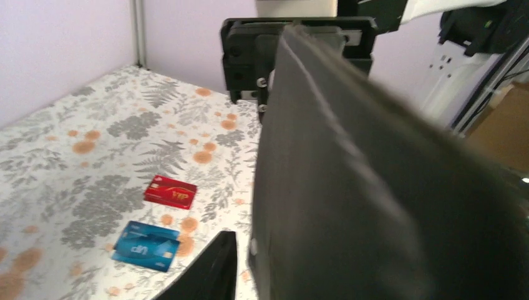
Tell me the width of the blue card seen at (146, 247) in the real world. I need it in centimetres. 9.0 centimetres
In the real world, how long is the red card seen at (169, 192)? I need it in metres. 0.087 metres
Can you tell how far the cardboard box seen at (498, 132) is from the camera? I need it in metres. 0.779 metres
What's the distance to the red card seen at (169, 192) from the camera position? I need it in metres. 0.506 metres
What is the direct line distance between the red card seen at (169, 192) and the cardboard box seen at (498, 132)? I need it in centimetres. 91.1 centimetres
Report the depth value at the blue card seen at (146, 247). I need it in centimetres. 41.8 centimetres
